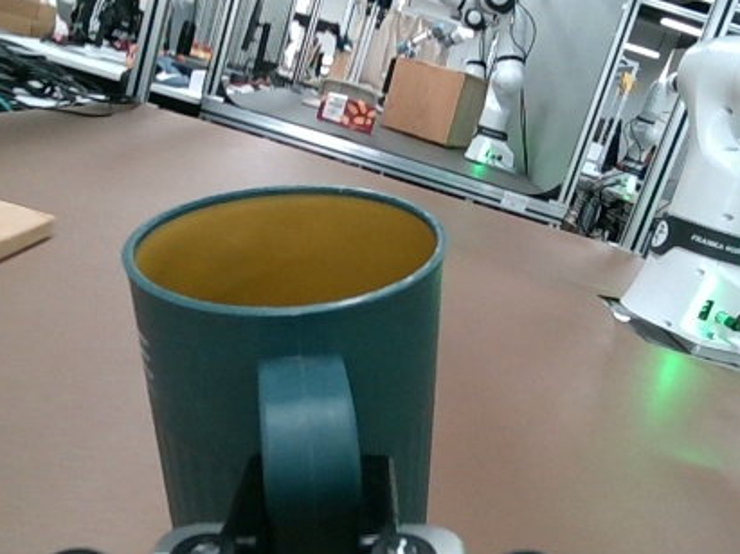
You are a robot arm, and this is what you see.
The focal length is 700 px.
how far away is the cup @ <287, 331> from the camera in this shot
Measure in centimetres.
Approximately 14.2 cm.

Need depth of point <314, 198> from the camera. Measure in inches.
Approximately 8.1 in.

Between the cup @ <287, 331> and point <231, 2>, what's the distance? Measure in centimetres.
Approximately 209.3 cm.

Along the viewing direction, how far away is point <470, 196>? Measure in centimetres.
Approximately 195.9 cm.

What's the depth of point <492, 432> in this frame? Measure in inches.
Approximately 19.1 in.

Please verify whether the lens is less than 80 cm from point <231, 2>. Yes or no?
No.

